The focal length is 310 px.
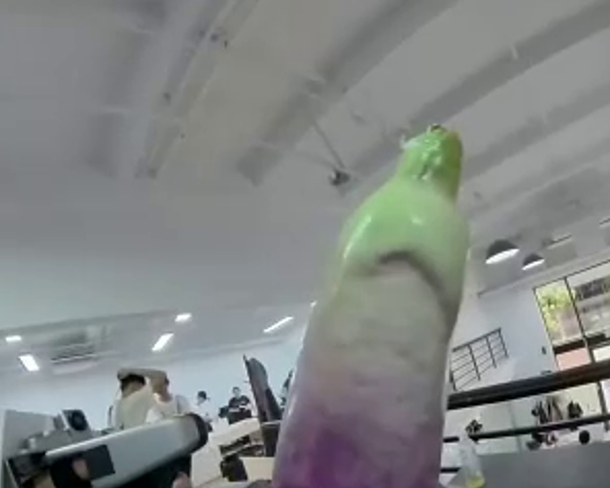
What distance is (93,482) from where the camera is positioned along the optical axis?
0.434 feet

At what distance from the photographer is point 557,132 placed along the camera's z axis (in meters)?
3.62

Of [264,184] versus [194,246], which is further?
[264,184]

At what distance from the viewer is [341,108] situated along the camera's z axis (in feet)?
10.40

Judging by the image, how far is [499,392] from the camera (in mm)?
1066

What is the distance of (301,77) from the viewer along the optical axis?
105.03 inches

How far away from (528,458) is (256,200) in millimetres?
3334

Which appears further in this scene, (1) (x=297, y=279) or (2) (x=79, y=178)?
(1) (x=297, y=279)

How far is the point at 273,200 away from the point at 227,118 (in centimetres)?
112.8

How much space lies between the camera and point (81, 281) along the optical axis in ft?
6.80

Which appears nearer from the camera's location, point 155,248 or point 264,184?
point 155,248

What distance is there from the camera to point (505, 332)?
6292mm

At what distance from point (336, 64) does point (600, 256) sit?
7192 mm

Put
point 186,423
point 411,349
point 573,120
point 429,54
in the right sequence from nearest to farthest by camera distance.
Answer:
point 411,349 → point 186,423 → point 429,54 → point 573,120

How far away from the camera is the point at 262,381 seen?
9.622 ft

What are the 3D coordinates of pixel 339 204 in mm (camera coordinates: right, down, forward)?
(480, -569, 4551)

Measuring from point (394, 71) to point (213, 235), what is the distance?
2.31 m

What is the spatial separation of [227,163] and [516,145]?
389.3cm

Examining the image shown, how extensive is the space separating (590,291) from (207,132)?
816.6 cm

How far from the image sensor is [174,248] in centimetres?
269.1

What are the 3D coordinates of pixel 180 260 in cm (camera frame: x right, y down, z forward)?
(-107.9, 11.2, 267.9)

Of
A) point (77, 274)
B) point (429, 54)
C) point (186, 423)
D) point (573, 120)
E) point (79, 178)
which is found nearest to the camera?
point (186, 423)

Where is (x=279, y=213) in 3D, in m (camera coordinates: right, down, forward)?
(-0.298, -0.361, 3.717)
